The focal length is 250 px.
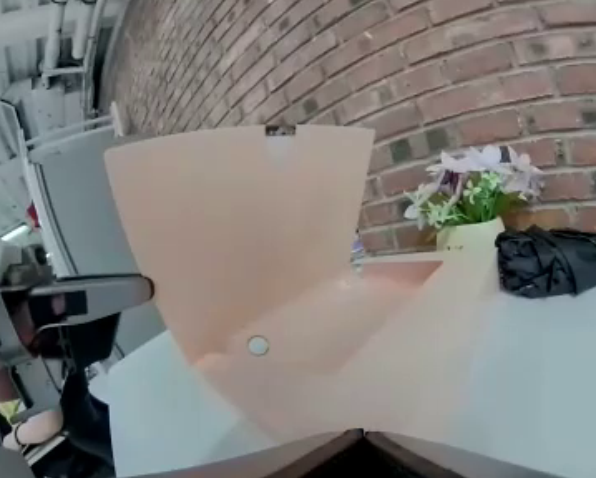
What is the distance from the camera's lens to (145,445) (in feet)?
0.74

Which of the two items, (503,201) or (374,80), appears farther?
(374,80)

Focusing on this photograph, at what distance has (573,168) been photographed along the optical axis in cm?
26.3

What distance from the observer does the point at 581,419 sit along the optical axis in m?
0.07

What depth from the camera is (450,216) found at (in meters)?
0.34

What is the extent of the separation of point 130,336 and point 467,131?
1255 millimetres

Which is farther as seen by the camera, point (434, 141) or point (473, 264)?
point (434, 141)

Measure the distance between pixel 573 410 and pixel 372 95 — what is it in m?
0.59

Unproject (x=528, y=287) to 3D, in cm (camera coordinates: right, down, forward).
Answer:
(25.8, 4.1, 20.5)

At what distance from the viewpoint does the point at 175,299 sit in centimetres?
23.8

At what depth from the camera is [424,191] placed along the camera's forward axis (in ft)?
1.25

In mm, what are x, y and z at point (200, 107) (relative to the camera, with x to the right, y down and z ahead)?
(-371, -494, 941)

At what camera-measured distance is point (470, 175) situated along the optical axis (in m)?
0.30

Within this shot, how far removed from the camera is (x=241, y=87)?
75.8cm

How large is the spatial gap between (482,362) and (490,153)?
0.30m

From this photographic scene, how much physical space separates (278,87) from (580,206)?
2.363 ft

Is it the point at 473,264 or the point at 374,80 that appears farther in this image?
the point at 374,80

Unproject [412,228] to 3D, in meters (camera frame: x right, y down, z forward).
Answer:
(0.243, -0.032, 0.512)

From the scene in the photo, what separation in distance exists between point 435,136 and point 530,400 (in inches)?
18.09

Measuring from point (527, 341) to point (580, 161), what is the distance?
0.34m

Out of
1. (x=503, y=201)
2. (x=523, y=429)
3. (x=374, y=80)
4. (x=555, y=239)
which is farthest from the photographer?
(x=374, y=80)

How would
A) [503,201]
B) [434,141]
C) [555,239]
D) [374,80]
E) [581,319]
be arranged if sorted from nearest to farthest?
[581,319] → [555,239] → [503,201] → [434,141] → [374,80]

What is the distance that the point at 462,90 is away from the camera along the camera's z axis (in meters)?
0.37
